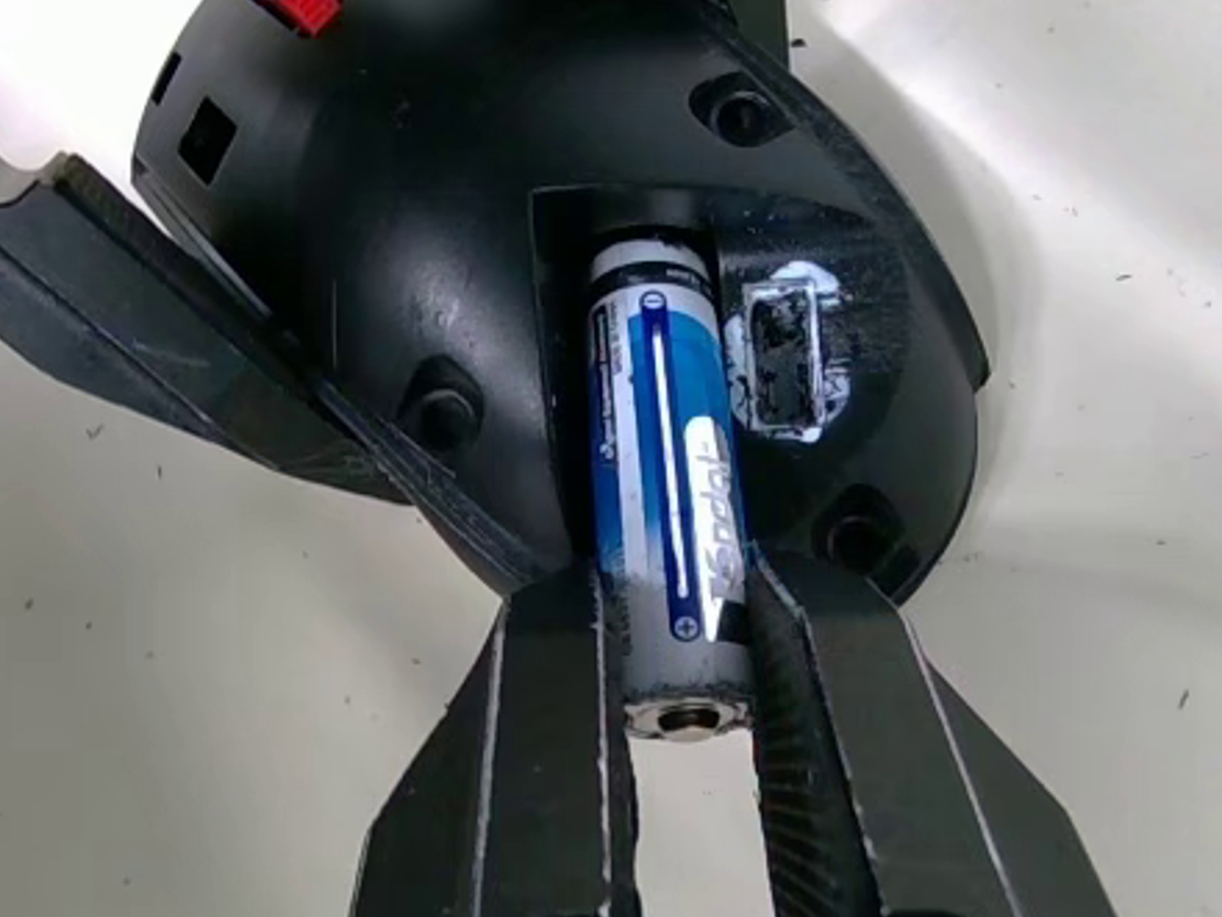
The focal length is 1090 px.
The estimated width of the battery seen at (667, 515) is 1.3 cm.
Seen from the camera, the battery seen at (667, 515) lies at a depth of 9.8 cm.
